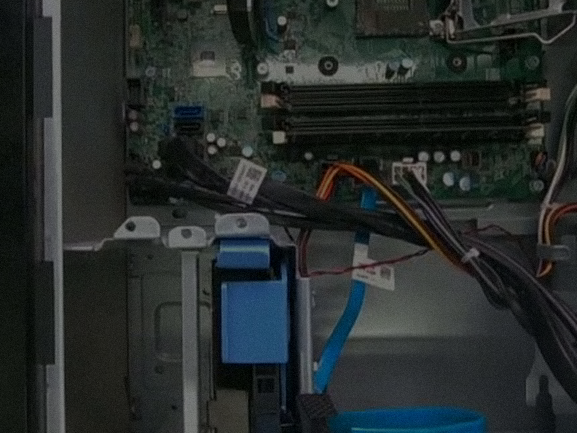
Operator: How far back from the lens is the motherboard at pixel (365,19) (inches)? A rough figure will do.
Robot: Its depth is about 12 inches.
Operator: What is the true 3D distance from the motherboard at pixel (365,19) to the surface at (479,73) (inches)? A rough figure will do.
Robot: About 3 inches, straight-line.
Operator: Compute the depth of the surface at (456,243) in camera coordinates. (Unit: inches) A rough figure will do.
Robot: About 10 inches from the camera.
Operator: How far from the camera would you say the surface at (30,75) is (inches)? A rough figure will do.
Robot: The camera is 6 inches from the surface at (30,75).
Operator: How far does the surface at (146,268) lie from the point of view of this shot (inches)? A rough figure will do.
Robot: Maybe 13 inches.
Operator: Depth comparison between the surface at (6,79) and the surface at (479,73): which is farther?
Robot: The more distant is the surface at (479,73).
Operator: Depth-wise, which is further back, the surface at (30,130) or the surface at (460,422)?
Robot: Farther: the surface at (460,422)
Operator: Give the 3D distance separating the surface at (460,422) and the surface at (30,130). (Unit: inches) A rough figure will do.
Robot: Close to 7 inches.
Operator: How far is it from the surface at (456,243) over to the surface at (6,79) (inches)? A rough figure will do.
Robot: Estimated: 8 inches.
